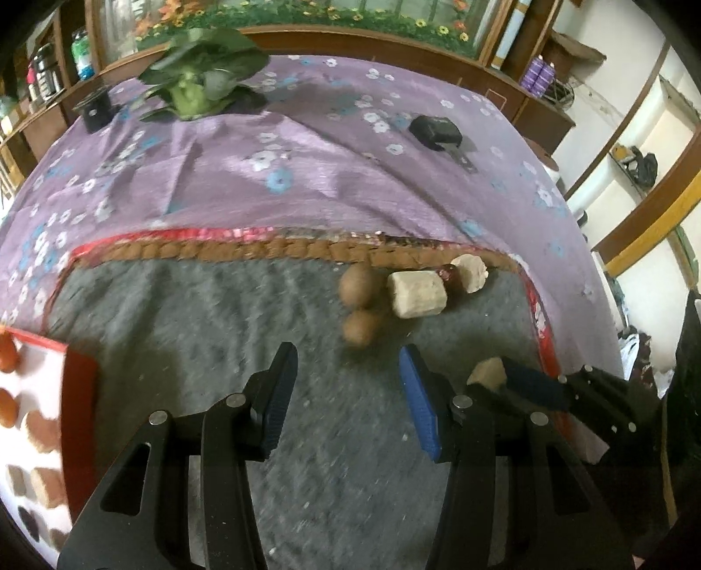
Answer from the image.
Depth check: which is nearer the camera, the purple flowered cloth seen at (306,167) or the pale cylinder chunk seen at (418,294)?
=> the pale cylinder chunk
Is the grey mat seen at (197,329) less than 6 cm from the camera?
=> no
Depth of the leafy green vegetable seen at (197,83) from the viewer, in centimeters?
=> 19.0 cm
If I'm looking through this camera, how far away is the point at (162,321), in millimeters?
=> 132 mm
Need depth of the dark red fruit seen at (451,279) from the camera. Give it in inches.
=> 5.9 in
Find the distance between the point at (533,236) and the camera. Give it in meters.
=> 0.227 m
